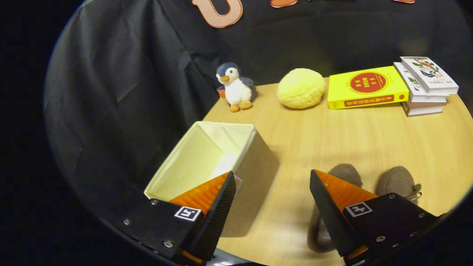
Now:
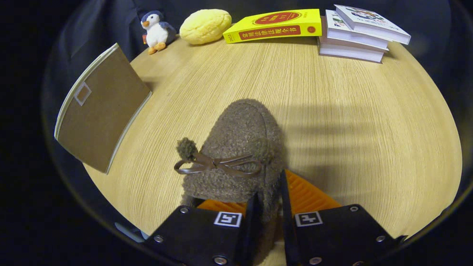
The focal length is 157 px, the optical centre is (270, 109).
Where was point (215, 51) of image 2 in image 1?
[324, 119]
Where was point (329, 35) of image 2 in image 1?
[413, 99]
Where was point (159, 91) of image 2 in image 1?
[290, 162]
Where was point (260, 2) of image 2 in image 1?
[335, 57]
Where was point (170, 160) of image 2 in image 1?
hidden
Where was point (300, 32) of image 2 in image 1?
[393, 99]
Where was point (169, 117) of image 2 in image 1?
hidden
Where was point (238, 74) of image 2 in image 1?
[364, 144]
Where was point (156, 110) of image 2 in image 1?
[297, 181]
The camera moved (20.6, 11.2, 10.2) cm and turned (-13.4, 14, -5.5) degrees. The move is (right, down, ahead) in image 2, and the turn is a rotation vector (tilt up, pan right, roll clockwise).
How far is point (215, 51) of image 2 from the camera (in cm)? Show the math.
Same point in image 1: (324, 119)
Lens distortion: too large to triangulate
Depth by eye ≈ 38.4 cm
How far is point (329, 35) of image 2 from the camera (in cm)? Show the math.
Same point in image 1: (413, 99)
Lens distortion: too large to triangulate
Depth by eye ≈ 29.2 cm
